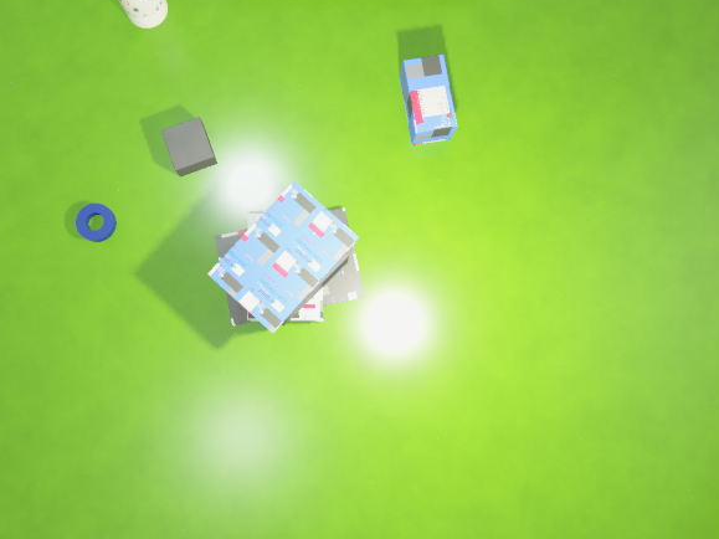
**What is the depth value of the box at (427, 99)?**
1.26 meters

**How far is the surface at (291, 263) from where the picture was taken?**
1.16 meters

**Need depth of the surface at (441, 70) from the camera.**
1.27 meters

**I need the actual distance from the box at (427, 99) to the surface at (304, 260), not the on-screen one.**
0.35 meters

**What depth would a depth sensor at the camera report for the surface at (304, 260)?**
1.16 meters

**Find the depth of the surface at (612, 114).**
1.35 meters

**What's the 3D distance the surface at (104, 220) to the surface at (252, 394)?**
0.39 meters

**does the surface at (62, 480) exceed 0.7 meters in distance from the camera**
yes

